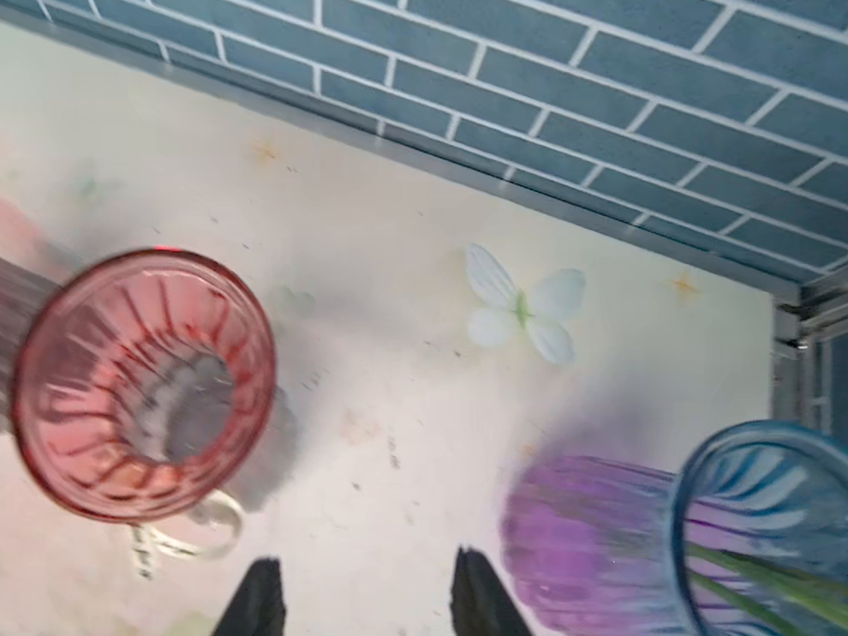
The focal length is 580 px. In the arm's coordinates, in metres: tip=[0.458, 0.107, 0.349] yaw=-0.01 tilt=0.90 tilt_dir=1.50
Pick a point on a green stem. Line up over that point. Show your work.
Green stem: pixel (744, 603)
Going straight down, the gripper lands at: (317, 549)
Gap right in the picture ≈ 0.159 m
Gap up in the picture ≈ -0.016 m
Picture right, in the arm's axes = (cos(yaw), sin(yaw)) = (cos(-0.01), sin(-0.01)) = (1.000, -0.010)
Picture up, in the arm's axes = (-sin(yaw), cos(yaw)) = (0.010, 1.000)
Move = gap right · picture right + gap up · picture up = 0.159 · (1.000, -0.010) + (-0.016) · (0.010, 1.000) = (0.159, -0.018) m
Goal = tip + move = (0.458, 0.107) + (0.159, -0.018) = (0.617, 0.089) m
Length of the move = √(0.159² + (-0.018)²) = 0.160 m
Already lined up (within 0.02 m)? 0.160 ≥ 0.02, so no
